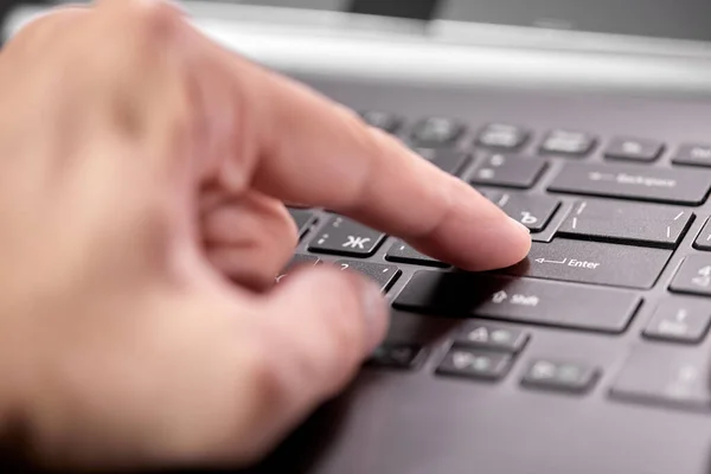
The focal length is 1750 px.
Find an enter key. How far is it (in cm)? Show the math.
Location: (594, 263)
Edge pixels: (504, 270), (664, 266)
Apparent size = sqrt((664 - 504)^2 + (270 - 266)^2) = 160 px
Actual size ≈ 3.5 cm
Distance from the camera = focal length * actual size / apparent size = 1750 * 3.5 / 160 = 38.3 cm
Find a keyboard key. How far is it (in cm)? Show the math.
Location: (519, 301)
Edge pixels: (401, 292), (635, 311)
Apparent size = sqrt((635 - 401)^2 + (311 - 292)^2) = 235 px
Actual size ≈ 5.0 cm
Distance from the camera = focal length * actual size / apparent size = 1750 * 5.0 / 235 = 37.2 cm
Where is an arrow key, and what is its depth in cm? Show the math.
Location: (491, 338)
Edge pixels: (456, 334), (527, 340)
Apparent size = sqrt((527 - 456)^2 + (340 - 334)^2) = 71 px
Actual size ≈ 1.5 cm
Distance from the camera = focal length * actual size / apparent size = 1750 * 1.5 / 71 = 37.0 cm
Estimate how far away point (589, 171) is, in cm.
44.0
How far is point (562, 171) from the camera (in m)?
0.444
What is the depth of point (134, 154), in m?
0.311
